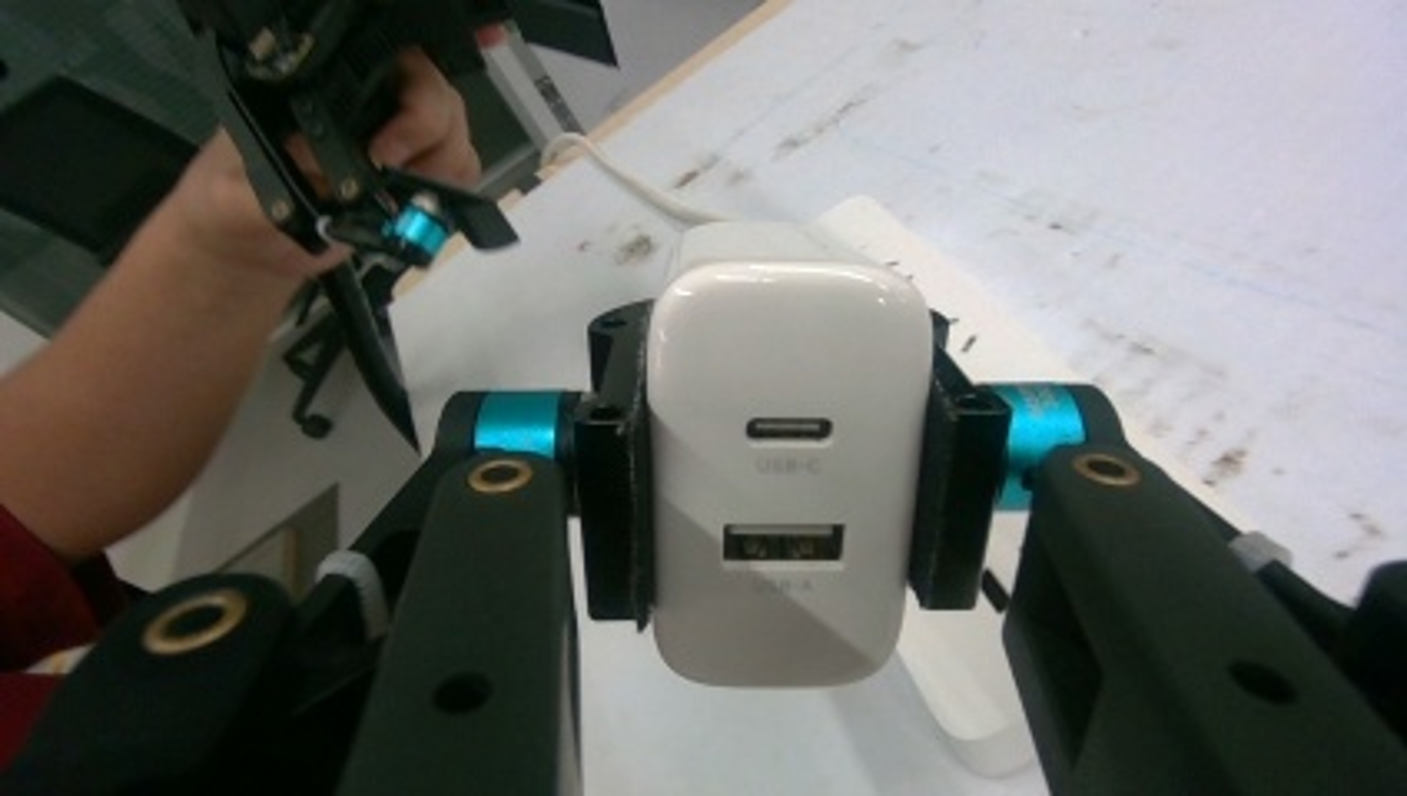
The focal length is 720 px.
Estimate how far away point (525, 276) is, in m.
0.479
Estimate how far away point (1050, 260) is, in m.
0.281
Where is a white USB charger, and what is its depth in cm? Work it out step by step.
Location: (784, 475)
Edges: (655, 470), (917, 470)
Size in the image = 917 - 655 = 262 px
Actual size: about 3.3 cm
Distance from the camera = focal length * actual size / size in the image = 720 * 3.3 / 262 = 9.1 cm
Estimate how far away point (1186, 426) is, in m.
0.216
